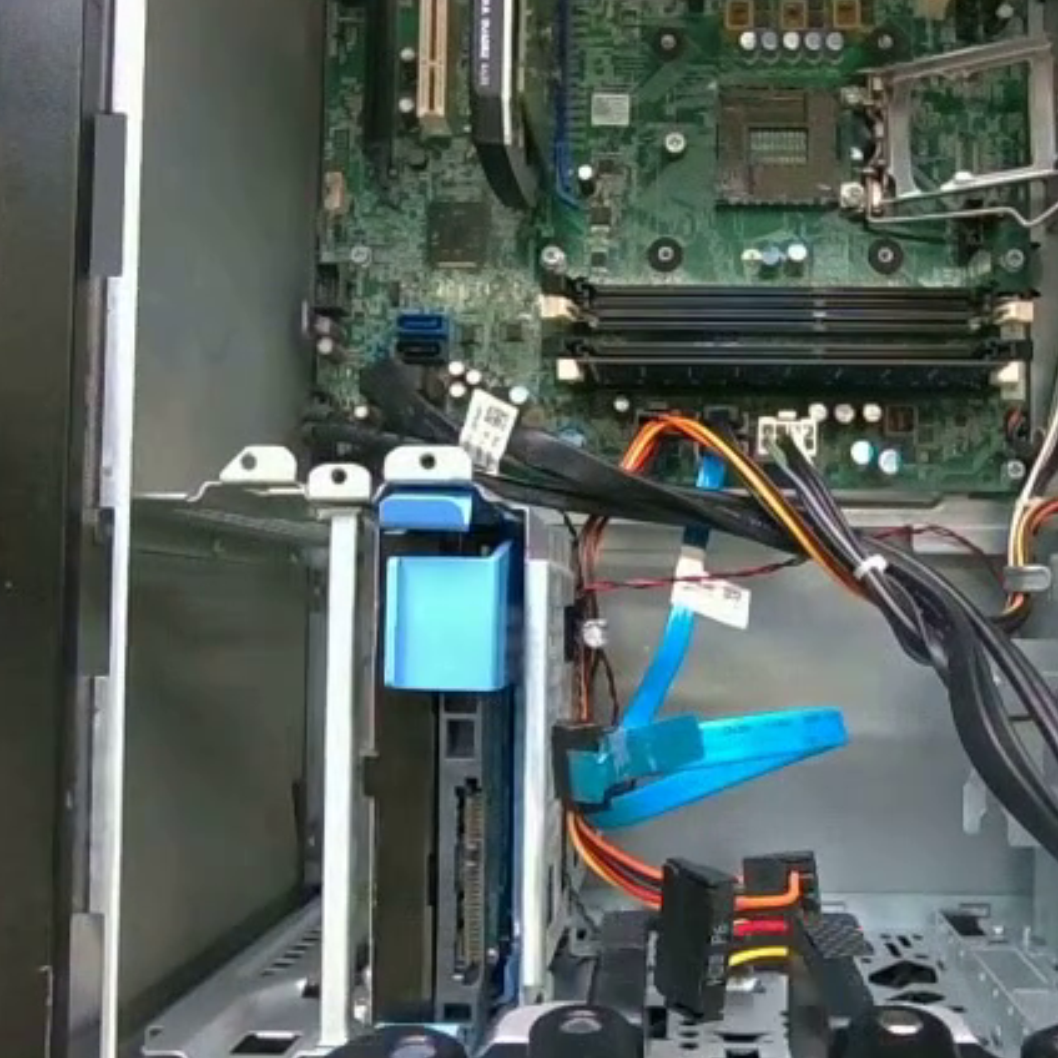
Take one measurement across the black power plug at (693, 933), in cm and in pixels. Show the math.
Physical span ≈ 2.5 cm
Opposite edges: (685, 1015), (700, 866)
Span in pixels = sqrt((700 - 685)^2 + (1015 - 866)^2) = 150 px
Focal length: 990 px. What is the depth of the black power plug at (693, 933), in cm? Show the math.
Depth = focal length * physical span / span in pixels = 990 * 2.5 / 150 = 16.5 cm
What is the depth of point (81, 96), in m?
0.183
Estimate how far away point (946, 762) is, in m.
0.347
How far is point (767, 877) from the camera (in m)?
0.203
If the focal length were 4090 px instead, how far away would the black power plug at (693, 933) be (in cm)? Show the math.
Depth = focal length * physical span / span in pixels = 4090 * 2.5 / 150 = 68.2 cm
